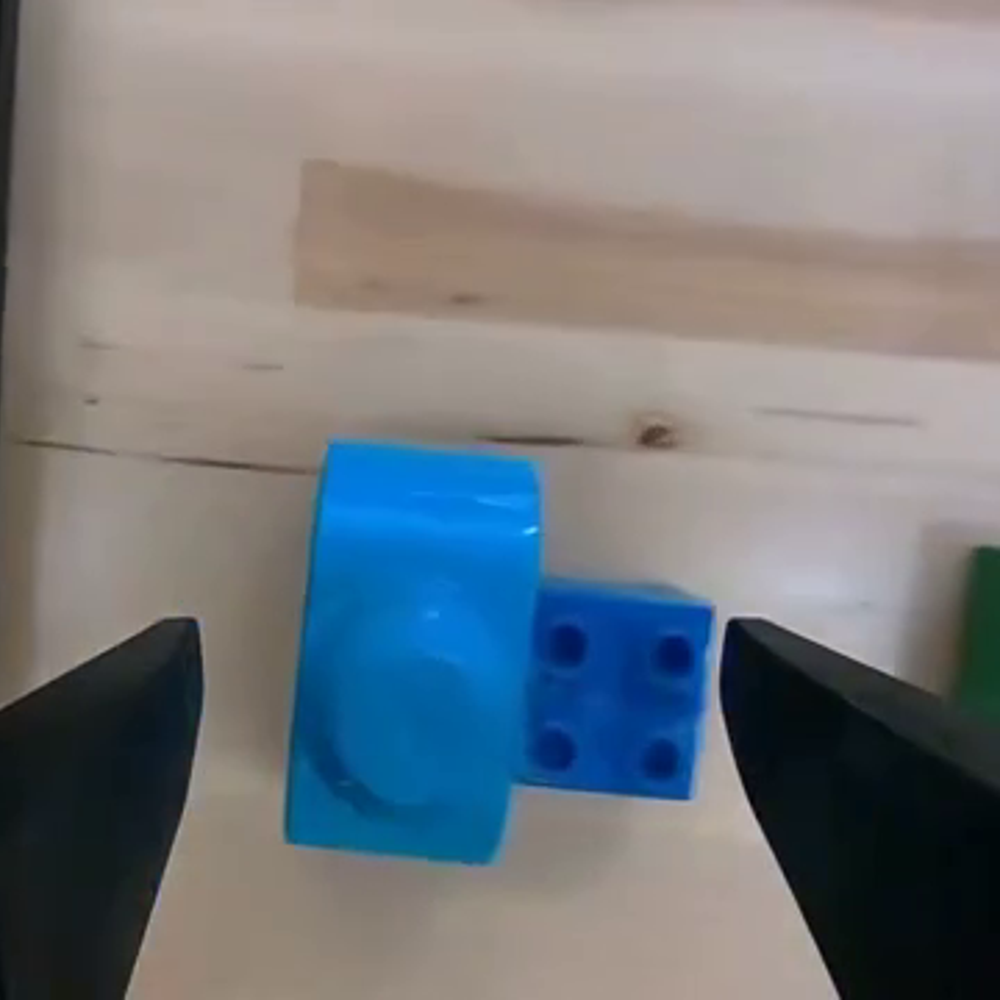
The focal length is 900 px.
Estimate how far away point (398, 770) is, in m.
0.117
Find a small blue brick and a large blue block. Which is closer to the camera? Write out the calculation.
Small blue brick: at (623, 690), depth ~ 14.1 cm
Large blue block: at (418, 690), depth ~ 11.6 cm
Depths: 11.6 < 14.1
Closer: large blue block
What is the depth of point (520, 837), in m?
0.162
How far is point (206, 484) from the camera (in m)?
0.159
